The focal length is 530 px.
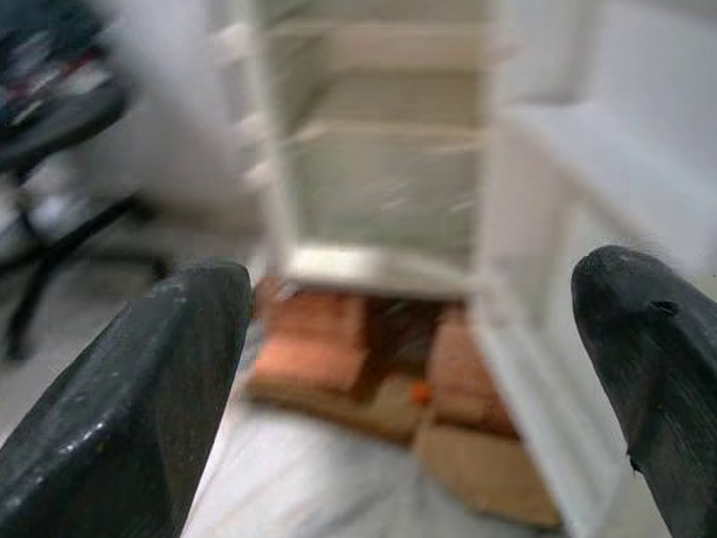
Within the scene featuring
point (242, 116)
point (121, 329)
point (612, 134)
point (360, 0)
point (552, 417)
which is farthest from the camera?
point (360, 0)

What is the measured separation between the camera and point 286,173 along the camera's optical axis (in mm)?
874

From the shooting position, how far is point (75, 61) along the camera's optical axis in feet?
3.530

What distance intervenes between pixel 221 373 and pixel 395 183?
0.811 metres

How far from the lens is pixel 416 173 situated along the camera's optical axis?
2.819ft

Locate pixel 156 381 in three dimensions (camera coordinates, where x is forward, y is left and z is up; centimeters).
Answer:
(6.5, 2.4, -1.3)

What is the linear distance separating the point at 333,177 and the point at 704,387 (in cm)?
85.6

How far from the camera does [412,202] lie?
89.4cm

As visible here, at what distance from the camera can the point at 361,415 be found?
95.4 cm

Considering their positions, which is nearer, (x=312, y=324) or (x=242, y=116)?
(x=242, y=116)

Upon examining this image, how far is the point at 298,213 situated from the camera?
935 millimetres

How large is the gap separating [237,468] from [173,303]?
92.6 centimetres

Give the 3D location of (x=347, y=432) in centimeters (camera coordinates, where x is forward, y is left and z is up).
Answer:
(95.2, 1.9, -29.1)

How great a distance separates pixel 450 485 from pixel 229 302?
33.36 inches

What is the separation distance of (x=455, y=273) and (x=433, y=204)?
4.86 inches

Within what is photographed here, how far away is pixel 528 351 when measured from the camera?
2.182ft

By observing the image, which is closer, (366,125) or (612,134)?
(612,134)

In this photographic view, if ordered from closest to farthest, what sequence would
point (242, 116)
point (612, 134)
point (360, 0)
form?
point (612, 134)
point (242, 116)
point (360, 0)

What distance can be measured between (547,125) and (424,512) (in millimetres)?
632

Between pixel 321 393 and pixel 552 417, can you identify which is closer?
pixel 552 417

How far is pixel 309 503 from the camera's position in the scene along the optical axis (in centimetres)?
86.7

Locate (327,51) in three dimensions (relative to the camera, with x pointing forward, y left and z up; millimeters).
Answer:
(987, 57, 408)

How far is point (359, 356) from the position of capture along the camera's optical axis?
3.292ft
